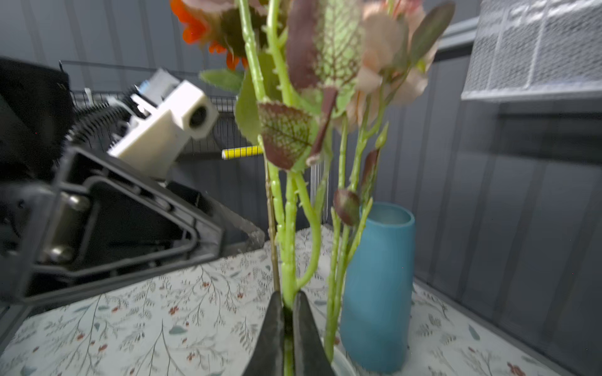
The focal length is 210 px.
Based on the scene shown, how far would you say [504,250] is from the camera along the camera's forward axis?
1.190ft

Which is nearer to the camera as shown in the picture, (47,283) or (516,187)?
(47,283)

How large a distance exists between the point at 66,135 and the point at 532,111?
1.833 feet

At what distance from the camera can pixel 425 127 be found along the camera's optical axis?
0.443m

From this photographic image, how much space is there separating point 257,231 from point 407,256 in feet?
0.622

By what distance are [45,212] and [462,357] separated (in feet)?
1.618

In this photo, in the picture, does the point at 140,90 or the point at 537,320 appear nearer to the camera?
the point at 140,90

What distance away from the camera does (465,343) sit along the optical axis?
1.111 ft

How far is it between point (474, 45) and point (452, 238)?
32.8 cm

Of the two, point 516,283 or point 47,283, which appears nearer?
point 47,283

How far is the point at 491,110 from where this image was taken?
0.351 m

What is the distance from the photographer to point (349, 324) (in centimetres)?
31.1

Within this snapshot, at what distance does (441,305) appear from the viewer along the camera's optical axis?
40.8cm

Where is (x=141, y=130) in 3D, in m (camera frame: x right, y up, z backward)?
(-0.107, 0.035, -0.152)

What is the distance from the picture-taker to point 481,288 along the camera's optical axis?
400 millimetres

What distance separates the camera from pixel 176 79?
166mm

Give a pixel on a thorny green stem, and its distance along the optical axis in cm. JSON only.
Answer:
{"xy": [286, 254], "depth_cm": 8.4}

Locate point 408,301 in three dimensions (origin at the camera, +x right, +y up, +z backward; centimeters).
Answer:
(15.5, -14.6, -27.7)
